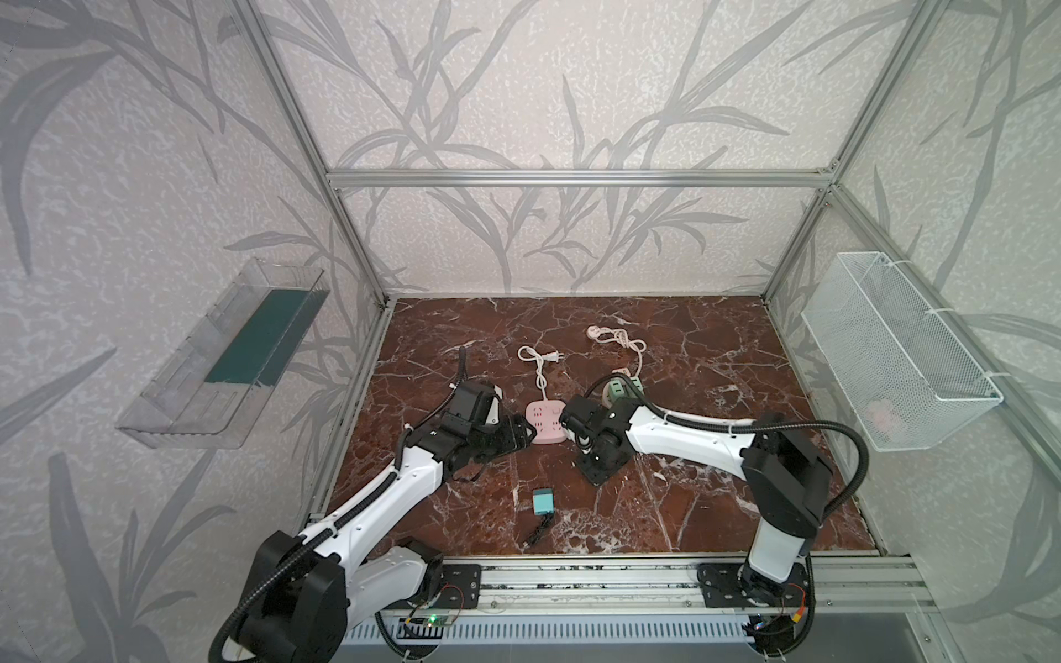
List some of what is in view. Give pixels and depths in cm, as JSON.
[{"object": "aluminium front rail", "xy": [850, 585], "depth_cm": 76.9}, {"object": "white wire mesh basket", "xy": [918, 396], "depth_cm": 62.6}, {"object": "beige power strip cable", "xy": [600, 333], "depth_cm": 112.6}]
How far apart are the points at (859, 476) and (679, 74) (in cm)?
78.3
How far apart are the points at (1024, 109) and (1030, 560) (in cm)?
65.8
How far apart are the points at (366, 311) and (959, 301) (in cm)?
136.6
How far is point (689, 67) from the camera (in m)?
0.816
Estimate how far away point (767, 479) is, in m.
0.458
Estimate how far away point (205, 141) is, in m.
0.664
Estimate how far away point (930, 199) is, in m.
0.750
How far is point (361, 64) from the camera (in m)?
0.803
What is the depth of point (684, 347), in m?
1.122
